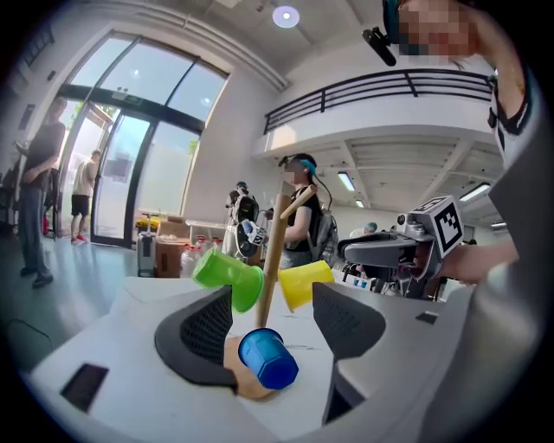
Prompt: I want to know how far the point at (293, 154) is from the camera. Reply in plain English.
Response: The distance from the camera to the point at (293, 154) is 295.9 cm.

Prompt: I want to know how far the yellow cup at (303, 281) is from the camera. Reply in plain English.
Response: The distance from the camera to the yellow cup at (303, 281) is 17.3 cm.

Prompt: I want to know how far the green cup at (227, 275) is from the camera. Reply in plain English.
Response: The distance from the camera to the green cup at (227, 275) is 14.2 cm.

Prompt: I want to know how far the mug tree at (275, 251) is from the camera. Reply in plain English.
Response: The distance from the camera to the mug tree at (275, 251) is 17.1 cm.

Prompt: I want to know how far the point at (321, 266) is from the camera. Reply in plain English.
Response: The distance from the camera to the point at (321, 266) is 18.6 cm.

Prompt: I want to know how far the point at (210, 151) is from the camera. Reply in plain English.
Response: The distance from the camera to the point at (210, 151) is 224.9 cm.

